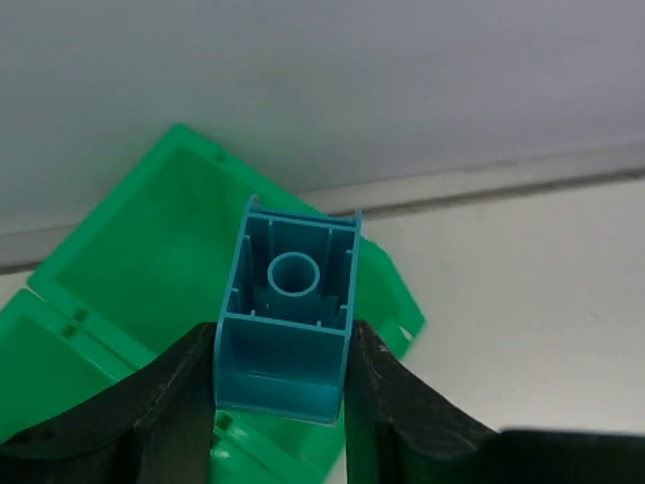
<question>What is the depth value of the spot at pixel [633, 7]?
A. 13.7 cm
B. 28.4 cm</question>
<answer>B</answer>
<question>Let me know the depth of the spot at pixel [577, 107].
A. 35.9 cm
B. 72.4 cm</question>
<answer>A</answer>
<question>Checking: how far is the spot at pixel [570, 307] from my camera right now?
A. 16.3 cm
B. 35.6 cm</question>
<answer>B</answer>
<question>I need to know which of the spot at pixel [45, 172] and the spot at pixel [100, 78] is farther from the camera.
A. the spot at pixel [45, 172]
B. the spot at pixel [100, 78]</question>
<answer>A</answer>
<question>Quick sanity check: the spot at pixel [571, 30] more than 20 cm out from the camera?
A. No
B. Yes</question>
<answer>B</answer>
